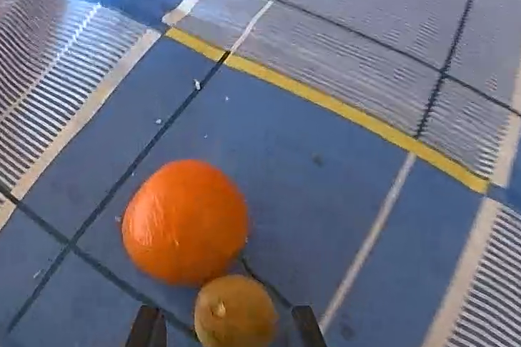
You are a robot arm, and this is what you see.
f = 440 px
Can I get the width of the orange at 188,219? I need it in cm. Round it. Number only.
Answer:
4
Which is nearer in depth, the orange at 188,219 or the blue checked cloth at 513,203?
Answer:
orange
